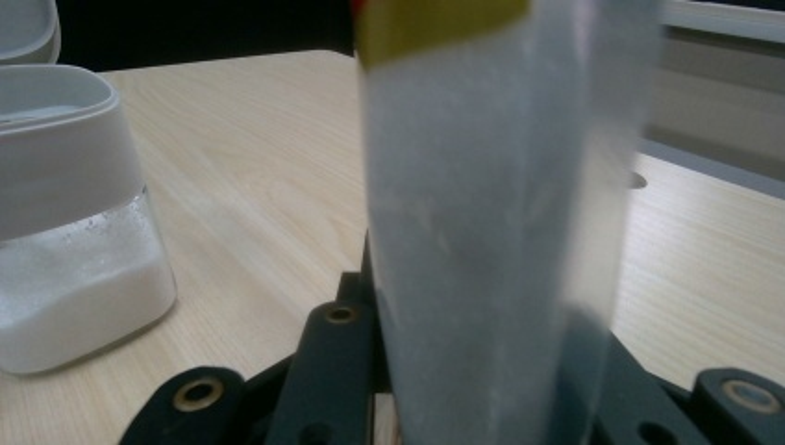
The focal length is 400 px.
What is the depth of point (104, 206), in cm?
14.6
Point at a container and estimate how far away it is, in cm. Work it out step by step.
Pixel: (86, 273)
Edges: (87, 71), (87, 353)
Span in the image = 353 − 71 = 282 px
Physical span ≈ 11.8 cm
Distance = focal length × physical span / span in the image = 400 × 11.8 / 282 = 16.7 cm
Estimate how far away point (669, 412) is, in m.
0.054
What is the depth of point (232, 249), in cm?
24.4
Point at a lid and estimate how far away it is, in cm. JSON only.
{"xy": [34, 50], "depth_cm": 16.8}
